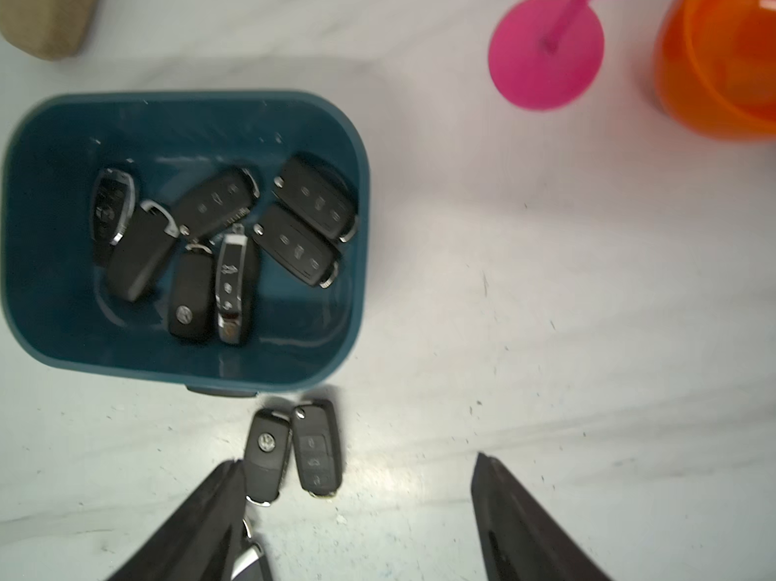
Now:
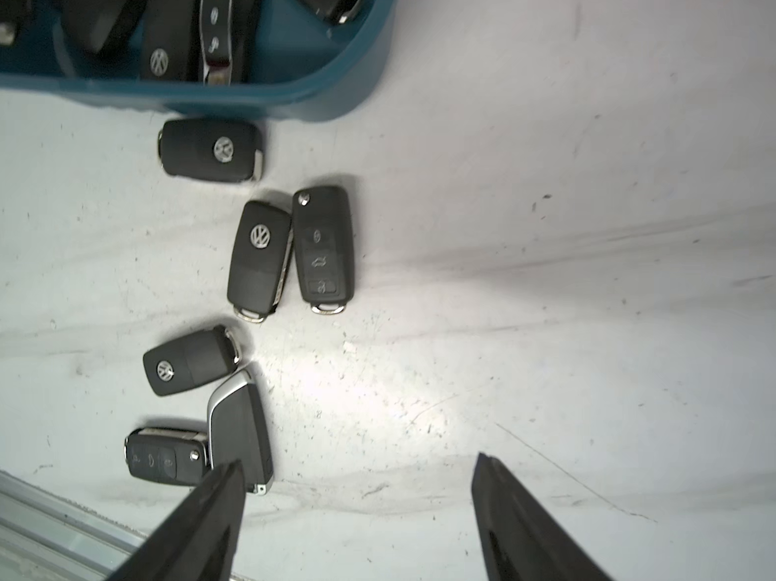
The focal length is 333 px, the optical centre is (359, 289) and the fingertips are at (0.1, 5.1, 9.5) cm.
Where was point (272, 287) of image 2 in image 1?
[277, 480]
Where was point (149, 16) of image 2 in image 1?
[175, 280]
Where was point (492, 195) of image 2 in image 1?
[440, 401]
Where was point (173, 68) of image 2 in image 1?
[195, 317]
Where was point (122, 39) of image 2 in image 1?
[152, 287]
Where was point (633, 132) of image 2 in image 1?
[531, 359]
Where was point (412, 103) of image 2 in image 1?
[377, 336]
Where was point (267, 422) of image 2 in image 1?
out of view
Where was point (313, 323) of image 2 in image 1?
[310, 500]
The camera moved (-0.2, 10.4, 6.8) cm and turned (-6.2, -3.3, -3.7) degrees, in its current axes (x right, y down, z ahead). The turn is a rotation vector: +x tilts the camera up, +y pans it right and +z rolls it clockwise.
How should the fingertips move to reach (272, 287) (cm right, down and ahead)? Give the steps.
Match in image 1: (277, 480)
Lens distortion: small, but non-square pixels can throw off triangulation
Estimated depth ≈ 19.8 cm
Right of the camera = (x - centre x) · depth / focal length = (272 - 359) · 19.8 / 333 = -5.2 cm
Down from the camera = (y - centre y) · depth / focal length = (287 - 289) · 19.8 / 333 = -0.1 cm
From the fingertips = (right, down, depth) - fingertips = (-5.2, -0.1, 19.8) - (0.1, 5.1, 9.5) = (-5.3, -5.2, 10.3) cm
If I closed now, would that point be between the fingertips? no
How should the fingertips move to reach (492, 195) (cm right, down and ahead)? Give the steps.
Match in image 1: (440, 401)
Lens distortion: small, but non-square pixels can throw off triangulation
Estimated depth ≈ 18.4 cm
Right of the camera ≈ 7.4 cm
Down from the camera ≈ -4.9 cm
From the fingertips = (right, down, depth) - fingertips = (7.4, -4.9, 18.4) - (0.1, 5.1, 9.5) = (7.3, -10.0, 8.9) cm
If I closed now, would that point be between the fingertips? no
